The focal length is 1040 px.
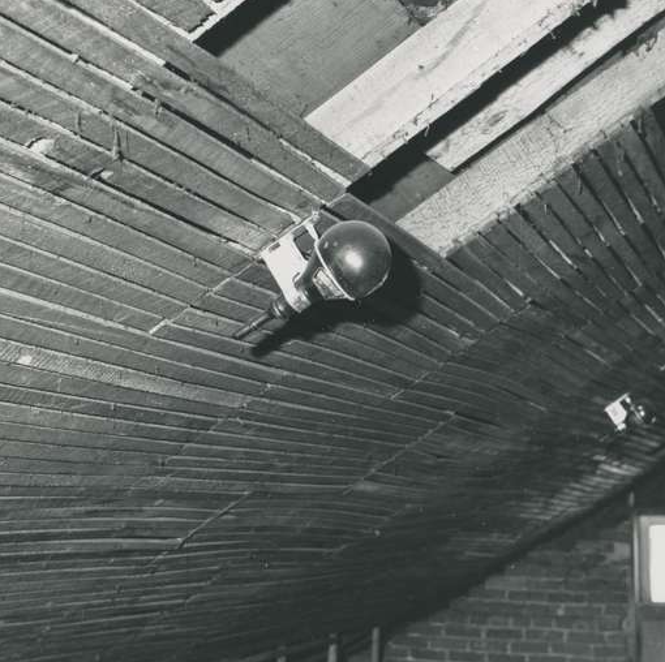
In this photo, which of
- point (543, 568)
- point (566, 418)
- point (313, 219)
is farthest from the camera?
point (543, 568)

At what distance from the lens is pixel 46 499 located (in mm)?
2528

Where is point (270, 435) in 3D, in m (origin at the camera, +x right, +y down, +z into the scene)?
(-0.17, 0.29, 2.85)

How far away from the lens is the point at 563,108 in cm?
245

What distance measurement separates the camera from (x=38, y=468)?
7.68 ft

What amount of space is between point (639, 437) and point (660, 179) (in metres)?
3.15

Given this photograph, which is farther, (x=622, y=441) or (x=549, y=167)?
(x=622, y=441)

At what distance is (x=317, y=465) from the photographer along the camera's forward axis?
3270 millimetres

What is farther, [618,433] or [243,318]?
[618,433]

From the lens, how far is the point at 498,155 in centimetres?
246

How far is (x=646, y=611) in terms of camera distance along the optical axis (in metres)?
7.13

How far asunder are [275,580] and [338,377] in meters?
2.09

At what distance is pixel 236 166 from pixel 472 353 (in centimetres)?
144

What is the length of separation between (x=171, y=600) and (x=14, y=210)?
2.69 metres

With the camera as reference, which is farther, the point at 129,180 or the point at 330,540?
the point at 330,540

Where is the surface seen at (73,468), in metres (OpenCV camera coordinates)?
(-0.60, 0.32, 2.43)

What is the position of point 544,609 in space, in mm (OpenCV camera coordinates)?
(1489, 1955, 7299)

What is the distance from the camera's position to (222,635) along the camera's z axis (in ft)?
16.7

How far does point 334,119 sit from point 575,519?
19.0 ft

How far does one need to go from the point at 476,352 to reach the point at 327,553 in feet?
5.84

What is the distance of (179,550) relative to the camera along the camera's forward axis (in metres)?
3.43

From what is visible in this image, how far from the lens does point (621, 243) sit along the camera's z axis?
2945 mm

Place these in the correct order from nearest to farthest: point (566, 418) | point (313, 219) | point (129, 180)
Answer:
point (129, 180), point (313, 219), point (566, 418)
